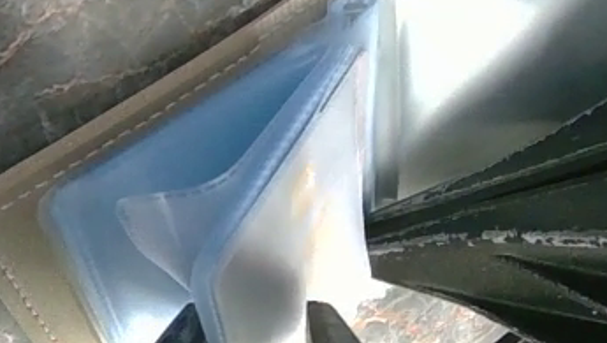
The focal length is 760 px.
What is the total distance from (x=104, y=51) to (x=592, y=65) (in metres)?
0.099

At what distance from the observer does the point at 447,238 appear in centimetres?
16.3

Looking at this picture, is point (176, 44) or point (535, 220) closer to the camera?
point (176, 44)

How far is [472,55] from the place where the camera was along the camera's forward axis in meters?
0.154

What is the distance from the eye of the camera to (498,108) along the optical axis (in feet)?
0.549

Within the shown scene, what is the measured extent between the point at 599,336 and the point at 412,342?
0.095 m

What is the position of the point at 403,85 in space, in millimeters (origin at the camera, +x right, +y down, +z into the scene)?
(20, -17, 155)

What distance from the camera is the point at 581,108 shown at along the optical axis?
0.170 metres

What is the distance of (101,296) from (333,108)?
5.7cm

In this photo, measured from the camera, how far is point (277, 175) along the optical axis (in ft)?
0.437

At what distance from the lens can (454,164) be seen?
0.589 feet

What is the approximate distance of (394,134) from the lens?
0.164 m

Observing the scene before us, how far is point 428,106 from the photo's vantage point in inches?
6.42

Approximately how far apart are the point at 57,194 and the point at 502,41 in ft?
0.293

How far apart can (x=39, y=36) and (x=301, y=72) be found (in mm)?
45

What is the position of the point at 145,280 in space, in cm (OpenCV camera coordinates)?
(-3.1, 2.2, 14.7)

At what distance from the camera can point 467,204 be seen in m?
0.164

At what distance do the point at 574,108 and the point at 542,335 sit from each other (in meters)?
0.052

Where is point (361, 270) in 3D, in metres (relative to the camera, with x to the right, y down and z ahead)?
(0.013, 0.023, 0.172)
